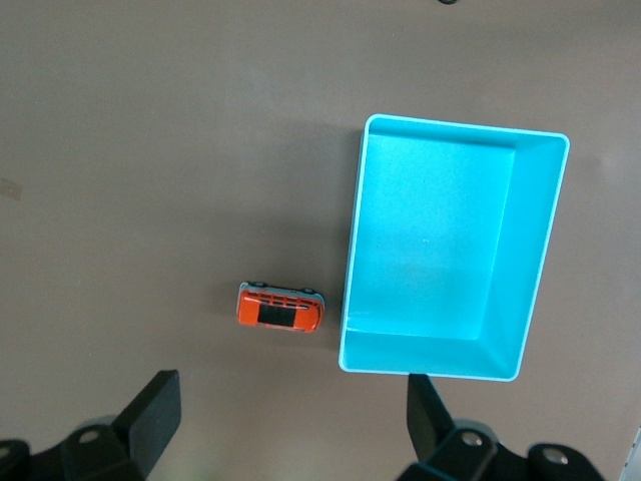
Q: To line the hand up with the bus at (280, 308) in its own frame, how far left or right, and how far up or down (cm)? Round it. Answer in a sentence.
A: The gripper should go 4 cm to the left and 7 cm down.
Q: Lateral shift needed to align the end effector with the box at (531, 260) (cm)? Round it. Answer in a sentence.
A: The lateral shift required before the jaws line up with the box at (531, 260) is 28 cm to the right.
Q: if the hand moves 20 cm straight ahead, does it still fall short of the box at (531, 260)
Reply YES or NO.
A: YES
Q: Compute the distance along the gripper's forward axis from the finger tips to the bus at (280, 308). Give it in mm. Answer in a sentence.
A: Only counting the approach direction, the bus at (280, 308) is forward of the fingertip plane by 357 mm.
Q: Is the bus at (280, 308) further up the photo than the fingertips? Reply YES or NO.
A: YES.
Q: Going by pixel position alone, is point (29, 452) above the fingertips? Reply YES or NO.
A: NO.
